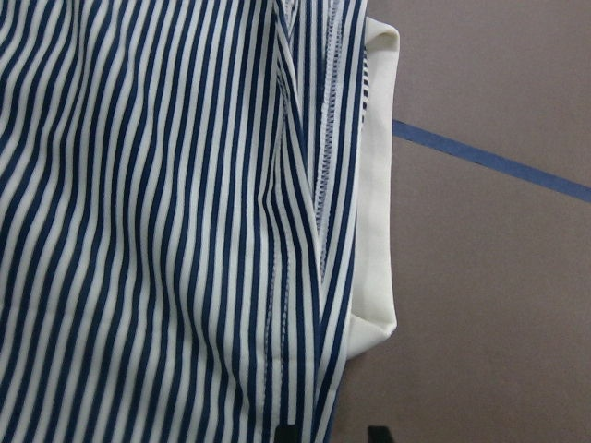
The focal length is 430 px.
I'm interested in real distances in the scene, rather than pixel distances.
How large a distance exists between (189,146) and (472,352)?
0.532ft

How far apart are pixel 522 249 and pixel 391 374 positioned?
0.340 ft

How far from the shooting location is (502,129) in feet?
0.834

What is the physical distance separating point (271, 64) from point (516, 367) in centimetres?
19.0

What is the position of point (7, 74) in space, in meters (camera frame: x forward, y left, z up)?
(0.179, 0.122, 0.062)

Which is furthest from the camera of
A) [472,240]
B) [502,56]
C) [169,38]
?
[502,56]

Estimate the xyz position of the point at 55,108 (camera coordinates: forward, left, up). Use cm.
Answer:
(17.9, 10.1, 4.7)

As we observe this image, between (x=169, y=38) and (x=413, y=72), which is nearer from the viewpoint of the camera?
(x=169, y=38)

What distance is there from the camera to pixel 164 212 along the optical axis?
0.561ft

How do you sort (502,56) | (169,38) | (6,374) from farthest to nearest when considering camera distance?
(502,56) > (169,38) > (6,374)

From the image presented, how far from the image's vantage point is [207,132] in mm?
189

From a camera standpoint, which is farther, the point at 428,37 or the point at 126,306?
the point at 428,37

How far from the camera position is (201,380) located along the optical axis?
16.1 centimetres

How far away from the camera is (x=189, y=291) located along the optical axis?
0.164 m

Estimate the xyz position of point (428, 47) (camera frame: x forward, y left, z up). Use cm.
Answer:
(25.9, -8.0, 10.5)

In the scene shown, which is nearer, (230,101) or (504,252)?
(230,101)

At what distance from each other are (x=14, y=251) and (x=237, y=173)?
0.090 m

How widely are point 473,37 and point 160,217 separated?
8.96 inches

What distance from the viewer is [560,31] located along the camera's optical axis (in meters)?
0.298

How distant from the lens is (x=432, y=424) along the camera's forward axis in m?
0.188

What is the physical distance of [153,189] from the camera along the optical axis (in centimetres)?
17.3

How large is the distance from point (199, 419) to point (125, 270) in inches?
2.48

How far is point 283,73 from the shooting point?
20.4 centimetres
